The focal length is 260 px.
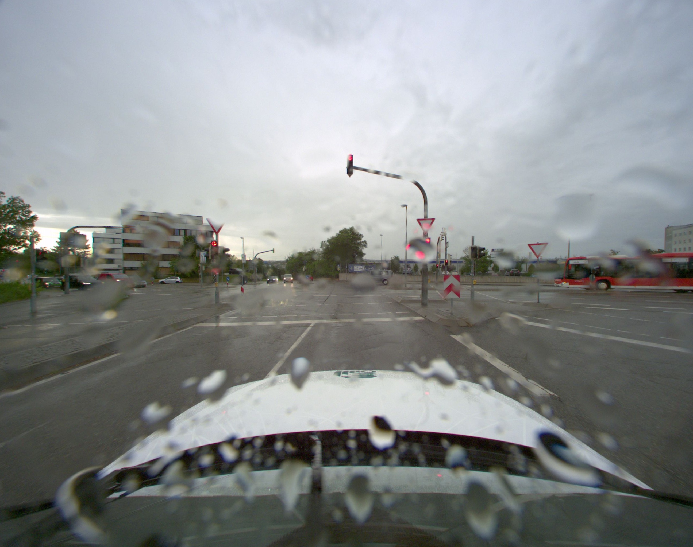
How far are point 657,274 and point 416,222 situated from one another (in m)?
23.8

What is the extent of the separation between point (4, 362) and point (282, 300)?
36.9 feet

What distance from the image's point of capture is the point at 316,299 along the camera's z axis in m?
15.5

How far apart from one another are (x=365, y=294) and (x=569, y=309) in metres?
11.0

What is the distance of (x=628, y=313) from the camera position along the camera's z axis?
10.4 m

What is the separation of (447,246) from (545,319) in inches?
647

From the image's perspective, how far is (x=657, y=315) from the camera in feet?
33.3

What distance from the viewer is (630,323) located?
8.52 metres

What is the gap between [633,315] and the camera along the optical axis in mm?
10093

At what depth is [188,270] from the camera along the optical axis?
56.5 m

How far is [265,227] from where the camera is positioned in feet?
40.2

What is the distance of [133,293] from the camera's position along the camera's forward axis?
2334cm

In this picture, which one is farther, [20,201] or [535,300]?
[20,201]

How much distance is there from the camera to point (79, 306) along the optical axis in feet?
43.3

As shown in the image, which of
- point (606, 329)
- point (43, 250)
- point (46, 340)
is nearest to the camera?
point (46, 340)

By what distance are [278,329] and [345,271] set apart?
47.6 meters

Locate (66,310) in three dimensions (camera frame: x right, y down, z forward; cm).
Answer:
(-1337, 180, 1219)

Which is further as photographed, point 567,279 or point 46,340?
point 567,279

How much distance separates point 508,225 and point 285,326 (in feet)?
39.0

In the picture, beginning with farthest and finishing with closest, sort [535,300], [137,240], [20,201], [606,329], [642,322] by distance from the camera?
1. [137,240]
2. [20,201]
3. [535,300]
4. [642,322]
5. [606,329]

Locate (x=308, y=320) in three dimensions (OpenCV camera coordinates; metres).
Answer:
(-1.35, 1.52, 8.25)

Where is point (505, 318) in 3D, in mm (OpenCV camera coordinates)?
(5024, 1505, 8452)

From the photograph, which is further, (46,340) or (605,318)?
(605,318)
